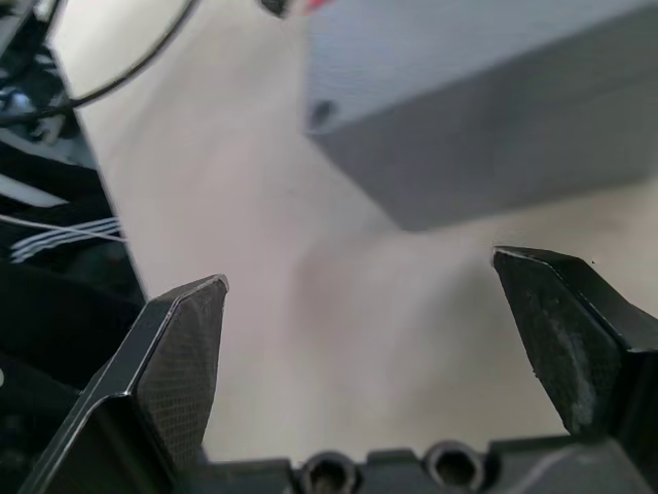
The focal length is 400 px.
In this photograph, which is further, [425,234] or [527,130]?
[425,234]

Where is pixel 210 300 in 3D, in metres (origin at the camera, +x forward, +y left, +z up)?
(0.094, 0.028, -0.013)

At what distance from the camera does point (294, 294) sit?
5.43 inches

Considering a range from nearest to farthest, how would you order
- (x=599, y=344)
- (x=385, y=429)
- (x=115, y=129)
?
(x=599, y=344) → (x=385, y=429) → (x=115, y=129)

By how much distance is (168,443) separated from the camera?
6.6 centimetres

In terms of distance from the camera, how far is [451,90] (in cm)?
7.1

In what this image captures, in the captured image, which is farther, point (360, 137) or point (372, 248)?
point (372, 248)

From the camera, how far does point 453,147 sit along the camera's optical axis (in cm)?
8.6

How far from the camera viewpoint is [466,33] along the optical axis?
0.071 metres

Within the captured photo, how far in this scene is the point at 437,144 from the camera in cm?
8.5

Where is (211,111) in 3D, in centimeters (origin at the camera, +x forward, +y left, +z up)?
(20.6, 6.0, 6.9)

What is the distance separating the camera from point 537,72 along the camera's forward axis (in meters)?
0.067

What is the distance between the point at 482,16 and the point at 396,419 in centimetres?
9.5

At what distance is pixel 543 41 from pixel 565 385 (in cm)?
6.0

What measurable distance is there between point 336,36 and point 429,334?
0.079 meters

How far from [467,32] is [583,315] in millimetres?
53

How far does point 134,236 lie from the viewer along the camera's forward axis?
0.200 metres

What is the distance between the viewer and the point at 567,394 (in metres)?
0.073

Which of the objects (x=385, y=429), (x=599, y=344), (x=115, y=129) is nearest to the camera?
(x=599, y=344)

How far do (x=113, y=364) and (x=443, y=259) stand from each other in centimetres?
8.9

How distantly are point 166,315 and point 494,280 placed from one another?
0.082 meters

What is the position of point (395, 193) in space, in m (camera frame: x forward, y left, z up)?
(0.103, -0.017, 0.013)
